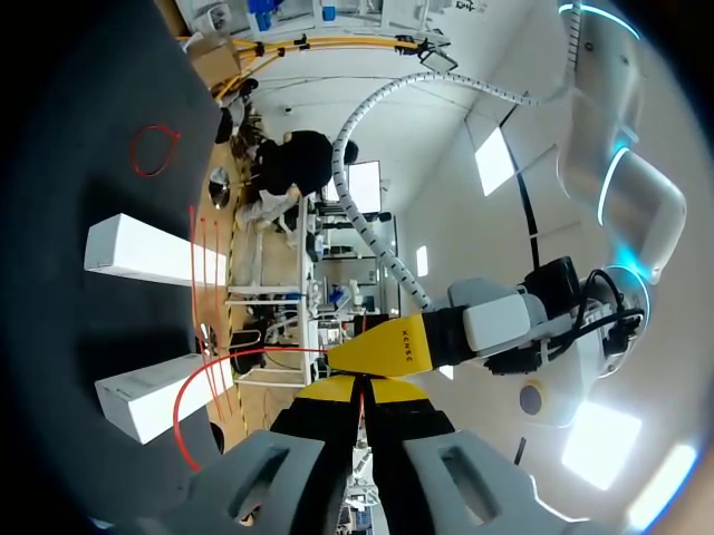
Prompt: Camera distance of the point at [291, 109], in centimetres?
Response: I'd estimate 220.2 cm.

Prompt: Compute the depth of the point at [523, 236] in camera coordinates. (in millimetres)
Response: About 1723 mm from the camera.

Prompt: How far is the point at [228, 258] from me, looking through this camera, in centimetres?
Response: The point at [228, 258] sits about 190.9 cm away.

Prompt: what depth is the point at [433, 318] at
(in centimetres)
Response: Estimated at 10.2 cm.

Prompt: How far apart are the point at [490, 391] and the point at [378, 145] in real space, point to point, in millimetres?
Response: 3651 mm

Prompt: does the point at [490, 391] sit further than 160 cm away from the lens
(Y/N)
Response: Y.

